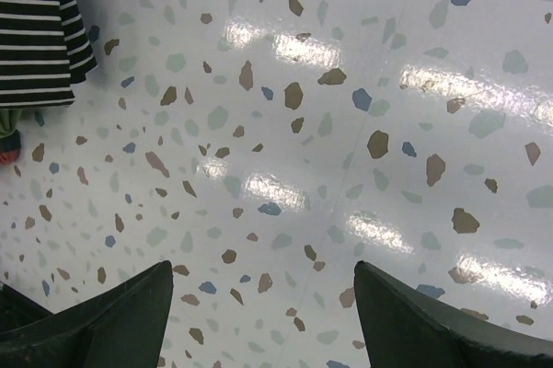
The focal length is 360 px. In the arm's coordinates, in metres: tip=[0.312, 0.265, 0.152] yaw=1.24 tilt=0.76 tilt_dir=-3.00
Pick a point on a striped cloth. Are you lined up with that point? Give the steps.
Striped cloth: at (28, 50)
Going straight down, the gripper lands at: (337, 214)
Error right in the image ≈ -0.221 m
Error up in the image ≈ 0.121 m
Image right, in the arm's axes = (cos(yaw), sin(yaw)) = (cos(1.24), sin(1.24)) = (0.325, 0.946)
Image up, in the arm's axes = (-sin(yaw), cos(yaw)) = (-0.946, 0.325)
Move = error right × image right + error up × image up = -0.221 × (0.325, 0.946) + 0.121 × (-0.946, 0.325) = (-0.186, -0.170) m
Goal = tip + move = (0.312, 0.265) + (-0.186, -0.170) = (0.126, 0.095) m
Length of the move = √((-0.186)² + (-0.170)²) = 0.252 m
Lined up (within 0.02 m)? 0.252 ≥ 0.02, so no
